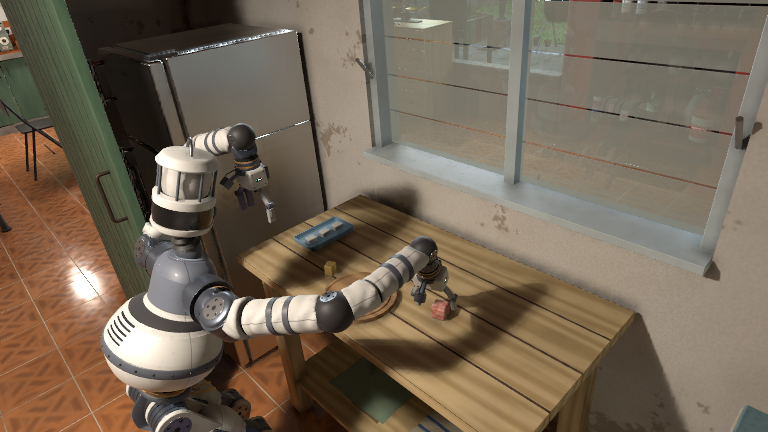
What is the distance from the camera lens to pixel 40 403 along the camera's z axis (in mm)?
2263

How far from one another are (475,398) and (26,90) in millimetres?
6915

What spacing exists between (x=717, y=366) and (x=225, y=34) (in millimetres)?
2025

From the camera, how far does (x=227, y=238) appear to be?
2.031m

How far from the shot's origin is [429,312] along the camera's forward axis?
1.411 meters

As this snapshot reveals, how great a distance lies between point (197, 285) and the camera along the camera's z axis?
1198mm

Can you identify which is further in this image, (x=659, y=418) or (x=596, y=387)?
(x=596, y=387)

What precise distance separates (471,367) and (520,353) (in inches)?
5.34

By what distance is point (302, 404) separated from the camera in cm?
208.3

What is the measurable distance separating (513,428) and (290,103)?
1.504 meters

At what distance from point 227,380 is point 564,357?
5.416ft

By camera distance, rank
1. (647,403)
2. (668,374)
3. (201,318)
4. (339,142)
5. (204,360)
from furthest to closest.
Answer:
(339,142)
(647,403)
(668,374)
(204,360)
(201,318)

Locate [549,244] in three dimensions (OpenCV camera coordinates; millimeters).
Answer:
(507, 87, 1501)

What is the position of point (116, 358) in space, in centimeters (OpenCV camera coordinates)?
(-64.6, 34.4, 118.3)

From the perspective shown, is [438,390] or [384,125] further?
[384,125]

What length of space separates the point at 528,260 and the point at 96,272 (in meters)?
2.835

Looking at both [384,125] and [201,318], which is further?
[384,125]

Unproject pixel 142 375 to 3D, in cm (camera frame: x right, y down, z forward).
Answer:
(-57.6, 38.0, 116.9)

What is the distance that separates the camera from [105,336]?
1.242 m

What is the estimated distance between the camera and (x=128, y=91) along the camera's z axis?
1.878m

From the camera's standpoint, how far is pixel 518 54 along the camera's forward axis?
4.530ft

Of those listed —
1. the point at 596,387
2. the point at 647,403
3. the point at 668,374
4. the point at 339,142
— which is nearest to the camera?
the point at 668,374

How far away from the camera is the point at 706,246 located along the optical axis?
1186mm
